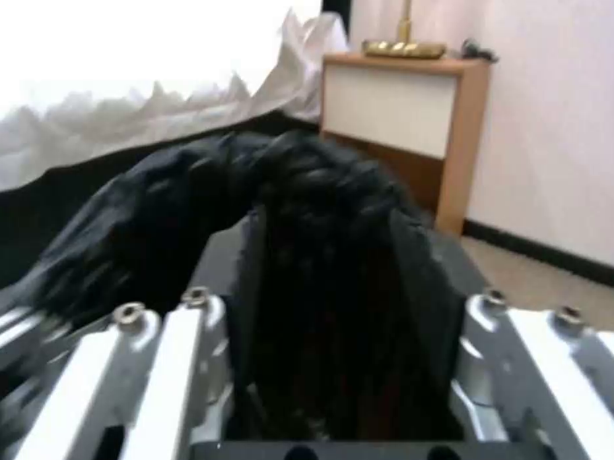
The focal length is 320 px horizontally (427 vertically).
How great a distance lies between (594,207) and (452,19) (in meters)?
0.58

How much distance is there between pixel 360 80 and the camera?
2.921 feet

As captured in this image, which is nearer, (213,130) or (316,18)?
(213,130)

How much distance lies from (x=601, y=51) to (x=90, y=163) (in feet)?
3.96

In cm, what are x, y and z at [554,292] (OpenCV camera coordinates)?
(69.8, 13.4, 90.3)

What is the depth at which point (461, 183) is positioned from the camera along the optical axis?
96.8cm

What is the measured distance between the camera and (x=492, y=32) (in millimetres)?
958

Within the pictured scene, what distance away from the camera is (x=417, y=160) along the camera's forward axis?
3.065 ft

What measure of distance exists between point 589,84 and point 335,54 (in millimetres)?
678

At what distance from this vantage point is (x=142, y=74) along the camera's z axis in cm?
59.9

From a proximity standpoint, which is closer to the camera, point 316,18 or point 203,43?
point 203,43

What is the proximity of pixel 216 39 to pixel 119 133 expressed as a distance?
0.27m

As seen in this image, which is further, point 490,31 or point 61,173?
point 490,31

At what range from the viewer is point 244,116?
0.81 meters

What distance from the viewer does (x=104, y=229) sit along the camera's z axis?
112mm

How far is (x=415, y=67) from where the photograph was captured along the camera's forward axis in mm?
786

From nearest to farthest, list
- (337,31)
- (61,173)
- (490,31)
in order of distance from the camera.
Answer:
1. (61,173)
2. (490,31)
3. (337,31)

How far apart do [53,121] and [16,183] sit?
0.288 feet

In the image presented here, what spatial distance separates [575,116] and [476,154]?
25.1cm

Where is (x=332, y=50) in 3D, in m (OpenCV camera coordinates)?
(0.089, -0.474, 1.128)

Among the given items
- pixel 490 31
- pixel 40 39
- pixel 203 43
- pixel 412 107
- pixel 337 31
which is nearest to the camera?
pixel 40 39

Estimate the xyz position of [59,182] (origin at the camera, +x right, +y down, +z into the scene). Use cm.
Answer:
(-43.8, -6.3, 56.1)

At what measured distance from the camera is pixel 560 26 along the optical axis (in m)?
0.86
